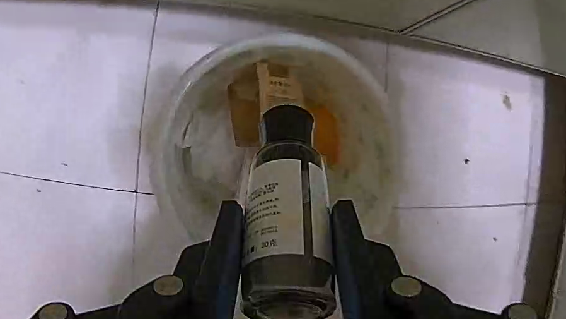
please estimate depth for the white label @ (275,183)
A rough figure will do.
Depth: 0.11 meters.
